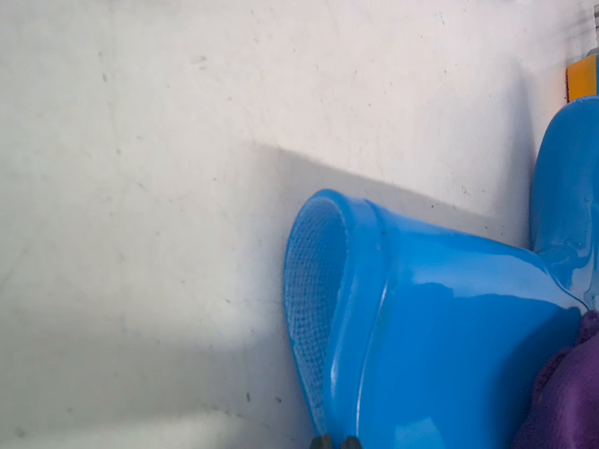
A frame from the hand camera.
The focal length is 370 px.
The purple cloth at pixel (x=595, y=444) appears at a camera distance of 6 inches.
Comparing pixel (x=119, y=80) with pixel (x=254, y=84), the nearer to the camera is pixel (x=119, y=80).
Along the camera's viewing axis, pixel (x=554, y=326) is 6 inches out.
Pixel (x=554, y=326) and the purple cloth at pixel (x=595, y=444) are 2 inches apart.
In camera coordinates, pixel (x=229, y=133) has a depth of 4 inches.
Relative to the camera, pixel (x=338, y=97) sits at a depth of 5 inches.
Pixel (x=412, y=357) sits 4 inches from the camera.
